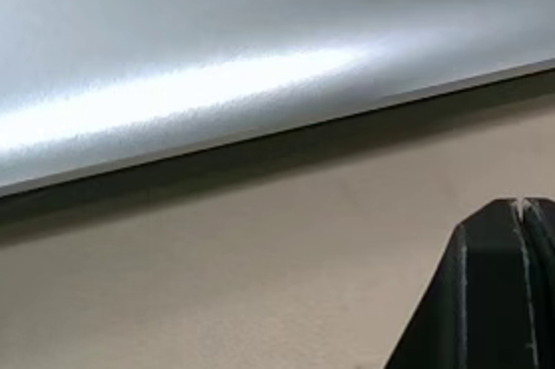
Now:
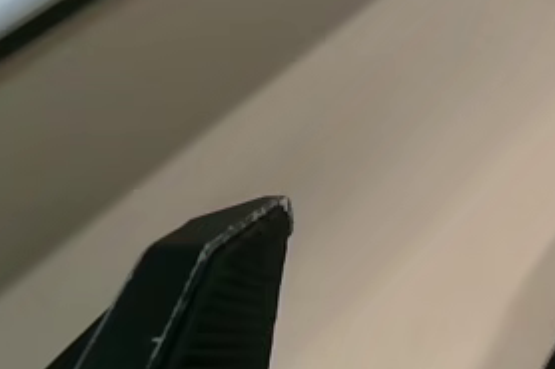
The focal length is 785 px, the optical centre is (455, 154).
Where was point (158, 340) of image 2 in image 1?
on the gripper
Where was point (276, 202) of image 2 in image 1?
on the gripper
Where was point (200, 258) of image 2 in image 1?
on the gripper
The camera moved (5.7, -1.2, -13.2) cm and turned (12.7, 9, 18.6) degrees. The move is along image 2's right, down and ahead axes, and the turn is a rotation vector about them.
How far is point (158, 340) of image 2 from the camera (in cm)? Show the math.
Same point in image 1: it moves with the camera, so can't triangulate
Depth by eye ≈ 6.6 cm
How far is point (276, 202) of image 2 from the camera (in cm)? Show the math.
Same point in image 1: it moves with the camera, so can't triangulate
Depth by eye ≈ 10.2 cm
